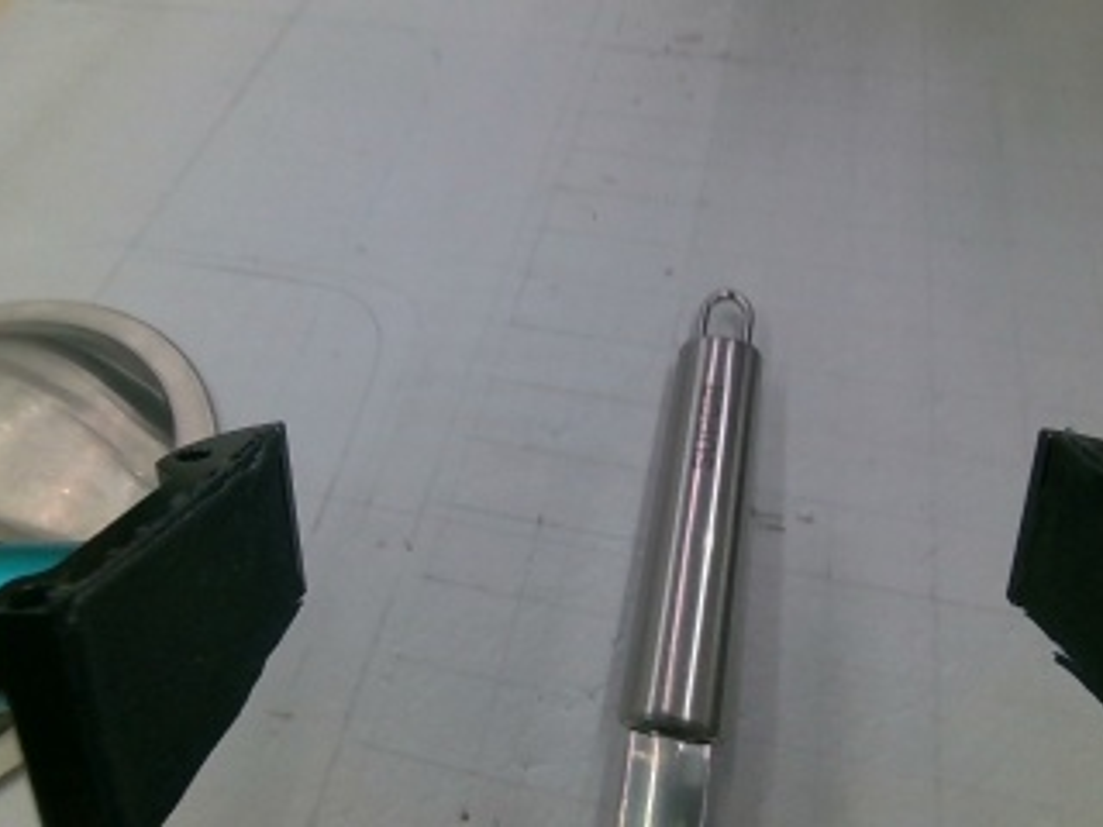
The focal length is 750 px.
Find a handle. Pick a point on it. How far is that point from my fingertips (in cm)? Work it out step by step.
Where the fingertips would meet: at (643, 463), depth ~ 11.4 cm
Handle: at (694, 532), depth ~ 17.2 cm
Forward = object depth - fingertip depth = 17.2 - 11.4 = 5.8 cm
Right of the fingertips ~ 1.7 cm
Down from the fingertips ~ 2.0 cm
Total distance = sqrt(forward**2 + right**2 + down**2) = sqrt(5.8**2 + 1.7**2 + 2.0**2) = 6.4 cm
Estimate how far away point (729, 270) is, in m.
0.23
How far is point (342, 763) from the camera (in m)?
0.16
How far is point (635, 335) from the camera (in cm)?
21.8
